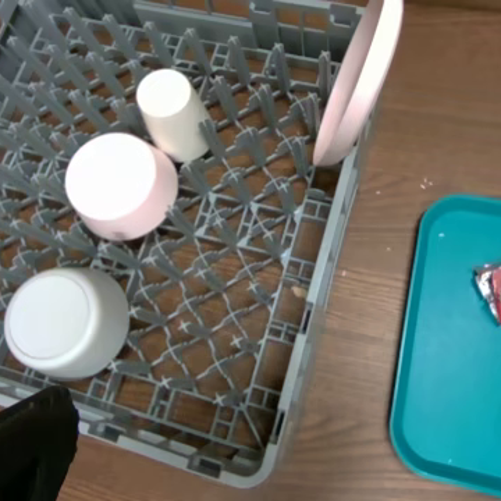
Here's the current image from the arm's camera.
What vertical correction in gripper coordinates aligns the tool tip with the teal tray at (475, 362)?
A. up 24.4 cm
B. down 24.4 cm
B

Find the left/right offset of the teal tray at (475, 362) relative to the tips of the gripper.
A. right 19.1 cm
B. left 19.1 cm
A

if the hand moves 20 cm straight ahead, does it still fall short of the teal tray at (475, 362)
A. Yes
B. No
A

